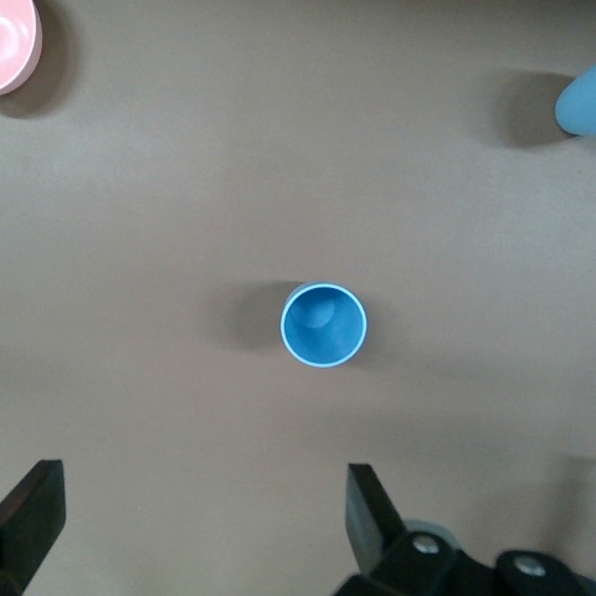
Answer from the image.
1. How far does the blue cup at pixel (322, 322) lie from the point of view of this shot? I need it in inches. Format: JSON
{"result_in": 21}
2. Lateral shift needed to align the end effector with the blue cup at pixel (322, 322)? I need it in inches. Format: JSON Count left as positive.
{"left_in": -4}
